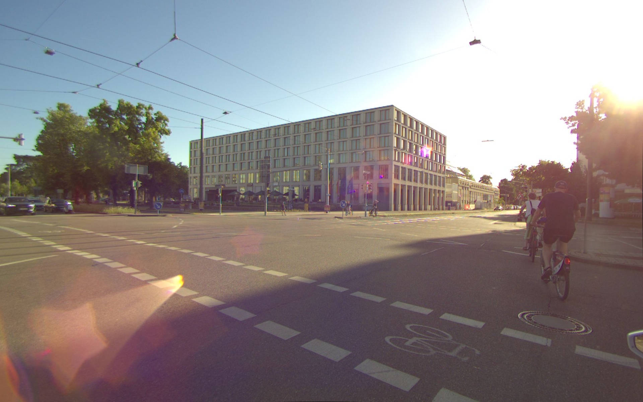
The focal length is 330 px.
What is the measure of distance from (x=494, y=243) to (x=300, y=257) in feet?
24.0

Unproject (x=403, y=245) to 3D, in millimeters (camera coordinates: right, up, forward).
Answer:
(2507, -1263, 10462)

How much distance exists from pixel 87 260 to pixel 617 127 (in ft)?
120

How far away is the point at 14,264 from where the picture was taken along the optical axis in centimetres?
638

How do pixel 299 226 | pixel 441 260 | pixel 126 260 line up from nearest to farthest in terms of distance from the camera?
pixel 126 260 → pixel 441 260 → pixel 299 226

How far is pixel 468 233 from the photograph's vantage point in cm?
1512

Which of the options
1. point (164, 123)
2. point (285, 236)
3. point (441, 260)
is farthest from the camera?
point (164, 123)

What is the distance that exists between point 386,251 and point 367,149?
231ft

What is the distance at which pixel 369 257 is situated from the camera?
318 inches

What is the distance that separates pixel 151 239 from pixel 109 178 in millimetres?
53889

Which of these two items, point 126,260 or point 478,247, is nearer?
point 126,260

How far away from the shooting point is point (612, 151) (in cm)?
2835

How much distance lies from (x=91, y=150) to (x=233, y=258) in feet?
194

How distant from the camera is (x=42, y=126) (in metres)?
66.1

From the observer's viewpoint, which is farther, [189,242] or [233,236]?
[233,236]

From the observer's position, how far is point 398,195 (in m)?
77.4

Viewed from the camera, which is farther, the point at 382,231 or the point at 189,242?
the point at 382,231

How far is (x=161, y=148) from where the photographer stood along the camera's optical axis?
154 ft

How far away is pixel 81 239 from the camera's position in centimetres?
1040

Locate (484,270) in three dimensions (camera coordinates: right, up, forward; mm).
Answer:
(3388, -1367, 6974)

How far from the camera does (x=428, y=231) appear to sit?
15.7 m

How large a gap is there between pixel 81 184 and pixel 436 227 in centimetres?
6978

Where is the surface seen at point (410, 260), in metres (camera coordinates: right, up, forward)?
(2.08, -1.31, 7.92)
